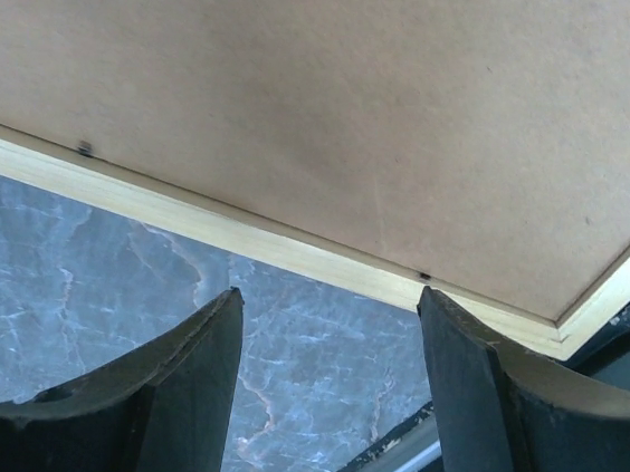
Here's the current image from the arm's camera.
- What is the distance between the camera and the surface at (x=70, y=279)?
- Roughly 22.4 cm.
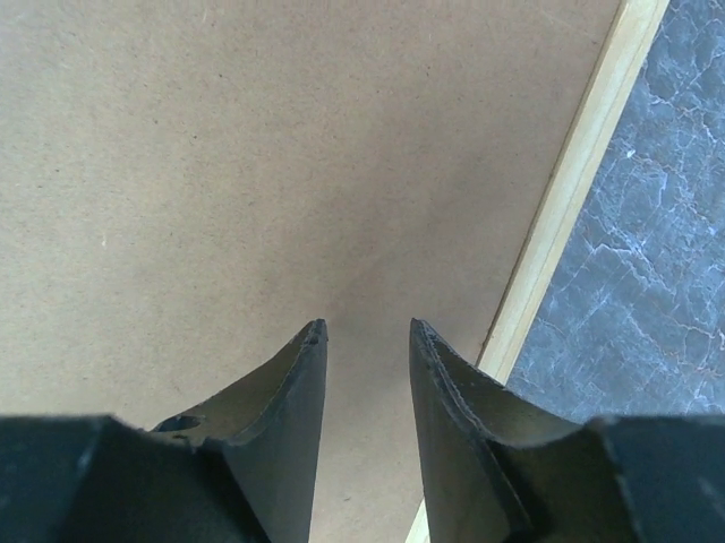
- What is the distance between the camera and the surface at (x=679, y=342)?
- Roughly 22.7 cm.
